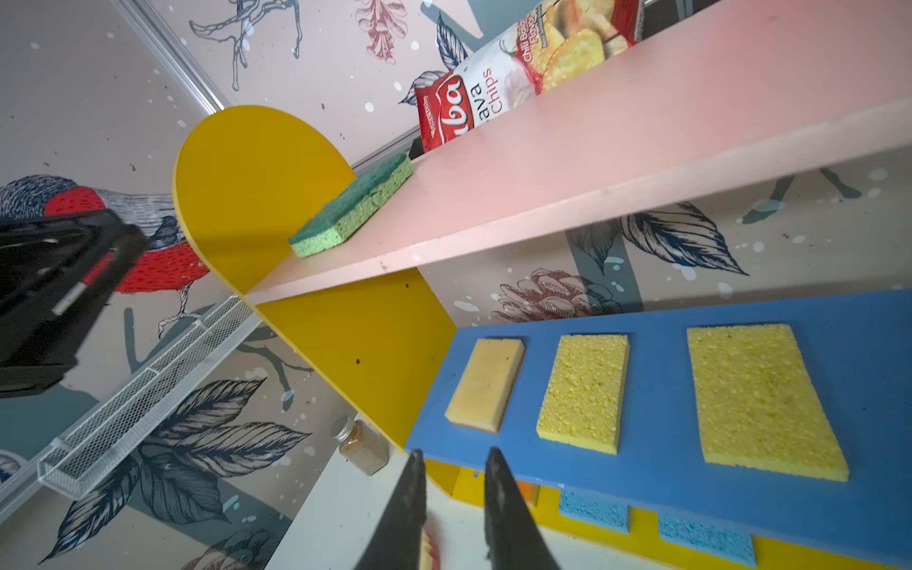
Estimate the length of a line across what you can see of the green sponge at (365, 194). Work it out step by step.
Physical size ≈ 12.9 cm
Opposite edges: (298, 256), (407, 157)
Apparent size = √((407 − 298)² + (256 − 157)²) = 147 px
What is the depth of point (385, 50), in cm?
47.9
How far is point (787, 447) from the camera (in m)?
0.227
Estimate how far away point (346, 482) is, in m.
0.628
